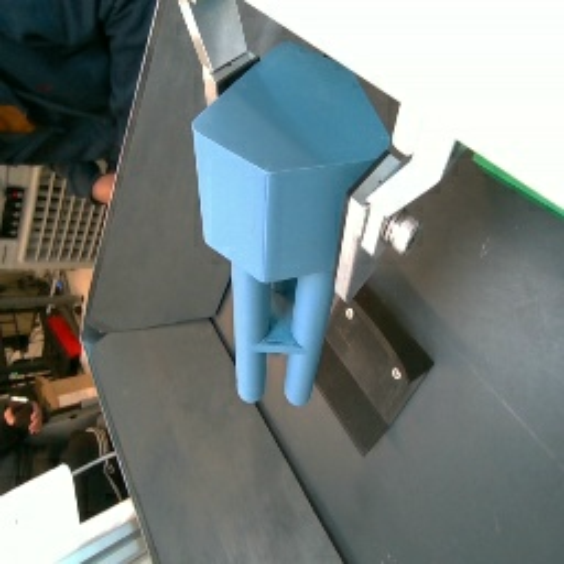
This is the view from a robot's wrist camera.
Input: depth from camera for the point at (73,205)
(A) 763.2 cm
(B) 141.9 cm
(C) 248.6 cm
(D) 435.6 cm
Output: B
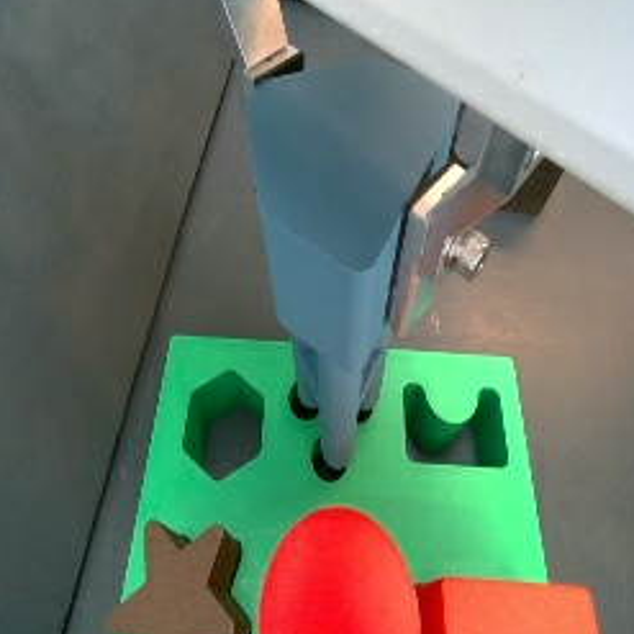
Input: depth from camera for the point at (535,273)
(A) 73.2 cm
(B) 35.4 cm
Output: B
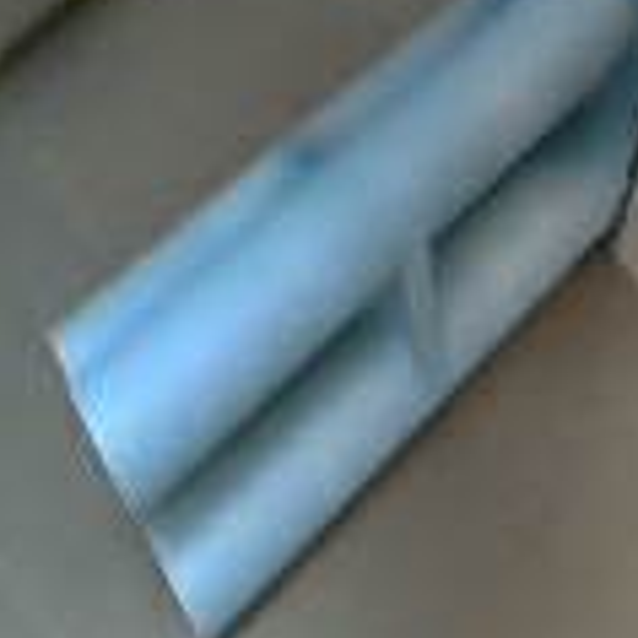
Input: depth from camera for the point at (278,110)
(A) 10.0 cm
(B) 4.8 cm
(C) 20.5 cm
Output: C
